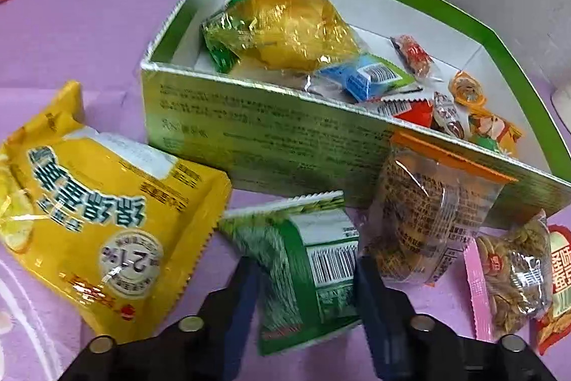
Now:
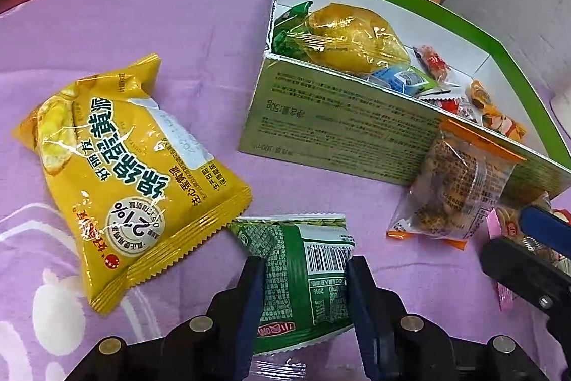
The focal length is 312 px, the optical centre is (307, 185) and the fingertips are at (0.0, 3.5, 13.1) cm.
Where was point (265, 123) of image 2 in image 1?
[167, 144]
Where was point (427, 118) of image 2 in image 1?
[373, 131]
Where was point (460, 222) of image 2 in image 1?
[419, 266]
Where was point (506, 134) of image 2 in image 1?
[497, 141]
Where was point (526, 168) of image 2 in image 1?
[518, 186]
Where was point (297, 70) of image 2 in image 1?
[181, 82]
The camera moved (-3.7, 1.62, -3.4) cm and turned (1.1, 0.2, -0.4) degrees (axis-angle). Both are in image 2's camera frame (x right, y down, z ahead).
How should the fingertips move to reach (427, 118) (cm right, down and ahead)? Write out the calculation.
Match in image 1: (373, 131)
Lens distortion: too large to triangulate
Depth ≈ 14.8 cm
Right of the camera ≈ 6.1 cm
Down from the camera ≈ -3.4 cm
Offset = (right, down, depth) − fingertips = (6.1, -3.4, 14.8) − (0.0, 3.5, 13.1) = (6.1, -6.9, 1.7) cm
Between the fingers? no
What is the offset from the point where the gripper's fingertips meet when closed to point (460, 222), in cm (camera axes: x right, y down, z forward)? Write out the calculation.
Match in image 1: (419, 266)
Lens distortion: large, but it mostly cancels out here
With the camera's turn undone = (419, 266) rotated by (-1.1, -0.2, 0.4) degrees = (418, 273)
Parallax in y = 273 − 222 = 51 px
Pixels from centre = 273 − 185 = 88 px
Depth = (focal length × move down − pixels from centre × move ahead) ÷ parallax = (312 × 1.62 − 88 × (-3.4)) ÷ 51 = (505.44 − (-299.2)) ÷ 51 = 804.64 ÷ 51 = 15.8 cm
Right of the camera ≈ 8.5 cm
Down from the camera ≈ 2.0 cm
Offset = (right, down, depth) − fingertips = (8.5, 2.0, 15.8) − (0.0, 3.5, 13.1) = (8.5, -1.5, 2.7) cm
Between the fingers? no
